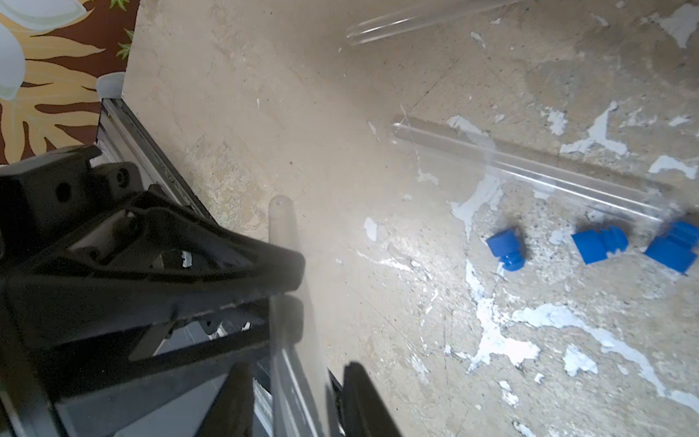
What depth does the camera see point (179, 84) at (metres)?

0.418 metres, roughly.

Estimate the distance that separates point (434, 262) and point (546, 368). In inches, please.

Roughly 3.2 inches.

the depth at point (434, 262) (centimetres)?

Roughly 27.4 centimetres from the viewpoint.

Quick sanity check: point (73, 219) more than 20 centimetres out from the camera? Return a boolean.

False

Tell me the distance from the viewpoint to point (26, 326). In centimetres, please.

I'd estimate 9.8 centimetres.

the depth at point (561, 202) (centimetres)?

Roughly 22.7 centimetres.

